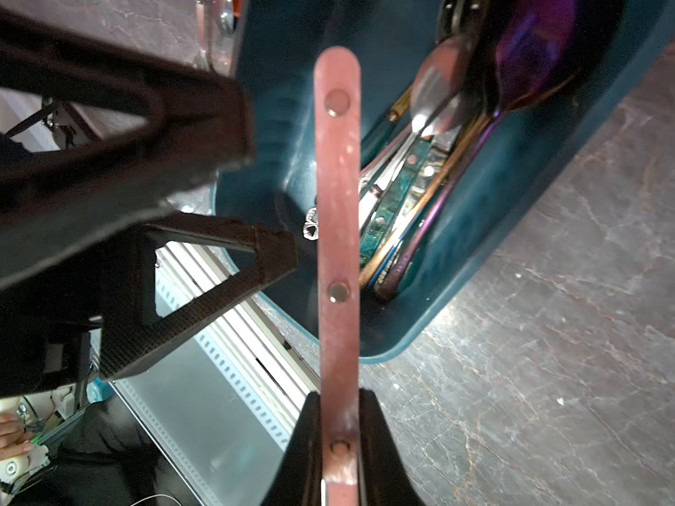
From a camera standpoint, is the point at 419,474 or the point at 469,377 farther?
the point at 419,474

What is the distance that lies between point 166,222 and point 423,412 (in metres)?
0.262

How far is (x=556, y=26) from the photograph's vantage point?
0.113 metres

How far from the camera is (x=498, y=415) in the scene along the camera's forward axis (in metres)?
0.233

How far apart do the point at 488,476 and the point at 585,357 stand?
0.145m

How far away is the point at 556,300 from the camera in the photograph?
0.184m

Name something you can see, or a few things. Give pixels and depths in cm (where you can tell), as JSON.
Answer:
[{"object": "storage box", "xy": [479, 219]}, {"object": "spoon", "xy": [338, 196], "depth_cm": 7.3}]

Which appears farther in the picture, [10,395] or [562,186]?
[562,186]

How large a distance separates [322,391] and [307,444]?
0.042ft

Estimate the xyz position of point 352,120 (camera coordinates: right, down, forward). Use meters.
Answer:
(0.004, -0.031, 0.070)

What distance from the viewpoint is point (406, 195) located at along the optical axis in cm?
18.9

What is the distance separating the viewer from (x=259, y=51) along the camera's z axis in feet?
0.528

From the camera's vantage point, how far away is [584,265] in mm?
170

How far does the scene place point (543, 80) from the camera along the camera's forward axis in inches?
4.79

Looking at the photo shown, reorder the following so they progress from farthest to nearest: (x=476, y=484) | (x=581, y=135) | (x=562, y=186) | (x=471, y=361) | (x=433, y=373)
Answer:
1. (x=476, y=484)
2. (x=433, y=373)
3. (x=471, y=361)
4. (x=562, y=186)
5. (x=581, y=135)

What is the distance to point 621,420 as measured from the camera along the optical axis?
0.626 feet

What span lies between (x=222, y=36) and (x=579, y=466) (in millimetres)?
420

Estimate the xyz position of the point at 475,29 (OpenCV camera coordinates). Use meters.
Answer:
(0.063, -0.095, 0.127)
